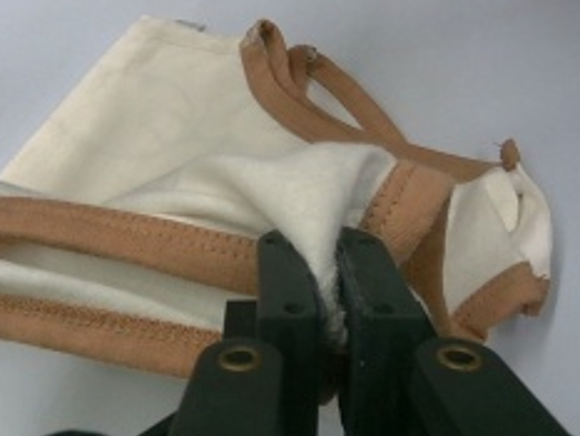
1. What is the distance between the camera and the spot at pixel (143, 360) in inches?
Around 4.8 inches.
2. How far away does the spot at pixel (100, 160) sit from the point where this was shot in inches?
It's roughly 9.8 inches from the lens.
3. Which object has the greater depth, the spot at pixel (339, 66) or the spot at pixel (200, 409)?
It would be the spot at pixel (339, 66).
4. Is the spot at pixel (31, 61) located more distant from the camera compared to the spot at pixel (444, 80)?
yes
5. What's the distance from my viewpoint to the spot at pixel (58, 135) in inches?
Approximately 10.3 inches.
